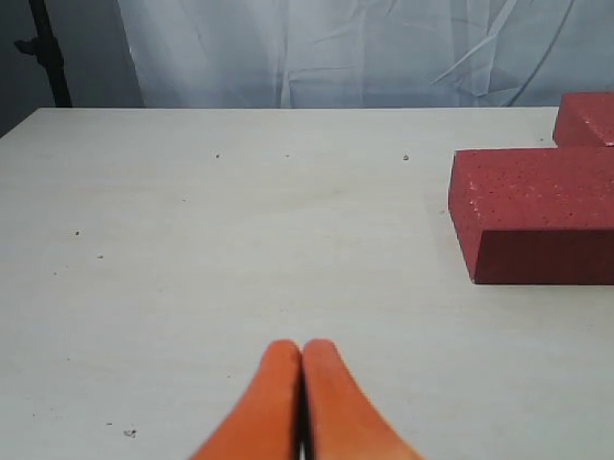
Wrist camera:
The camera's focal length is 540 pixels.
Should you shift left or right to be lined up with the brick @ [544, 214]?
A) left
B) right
B)
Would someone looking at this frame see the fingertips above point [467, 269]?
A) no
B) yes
A)
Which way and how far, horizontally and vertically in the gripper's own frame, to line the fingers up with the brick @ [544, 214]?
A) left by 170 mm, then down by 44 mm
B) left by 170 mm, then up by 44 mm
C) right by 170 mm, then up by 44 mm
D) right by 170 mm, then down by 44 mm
D)
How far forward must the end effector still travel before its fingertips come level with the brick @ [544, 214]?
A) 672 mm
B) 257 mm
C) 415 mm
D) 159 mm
B)
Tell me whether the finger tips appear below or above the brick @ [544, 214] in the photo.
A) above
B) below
B)
